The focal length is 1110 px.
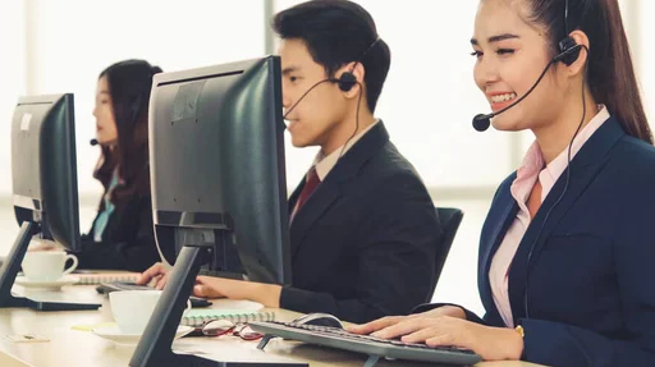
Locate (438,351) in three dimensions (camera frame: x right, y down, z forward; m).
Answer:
(0.16, 0.24, 1.58)

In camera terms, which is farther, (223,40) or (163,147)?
(223,40)

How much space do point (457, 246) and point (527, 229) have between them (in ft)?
14.0

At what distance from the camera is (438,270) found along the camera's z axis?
2653mm

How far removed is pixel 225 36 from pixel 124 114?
6.58 feet

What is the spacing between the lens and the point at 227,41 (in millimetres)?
5765

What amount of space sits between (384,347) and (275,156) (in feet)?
1.02

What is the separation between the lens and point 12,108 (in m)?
5.36

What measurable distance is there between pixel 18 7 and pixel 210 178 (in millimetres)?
4035

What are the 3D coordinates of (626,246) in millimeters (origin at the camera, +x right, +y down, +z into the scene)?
(465, 98, 1732)

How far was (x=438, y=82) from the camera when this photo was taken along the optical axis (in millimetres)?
6045

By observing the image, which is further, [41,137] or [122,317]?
[41,137]

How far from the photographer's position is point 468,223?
241 inches

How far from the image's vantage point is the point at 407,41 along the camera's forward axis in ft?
19.6

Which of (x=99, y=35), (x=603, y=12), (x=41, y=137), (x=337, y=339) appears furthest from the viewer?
(x=99, y=35)

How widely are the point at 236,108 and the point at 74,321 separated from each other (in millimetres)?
791

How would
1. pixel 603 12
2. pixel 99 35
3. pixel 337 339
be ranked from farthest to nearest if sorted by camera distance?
pixel 99 35 > pixel 603 12 > pixel 337 339

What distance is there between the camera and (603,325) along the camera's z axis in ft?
5.84

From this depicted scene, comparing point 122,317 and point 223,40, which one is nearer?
point 122,317

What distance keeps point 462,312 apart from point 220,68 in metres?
0.63

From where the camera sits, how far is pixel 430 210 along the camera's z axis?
263 cm

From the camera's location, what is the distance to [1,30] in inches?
211

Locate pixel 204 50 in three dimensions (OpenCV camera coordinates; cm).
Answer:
(-63, -68, 568)
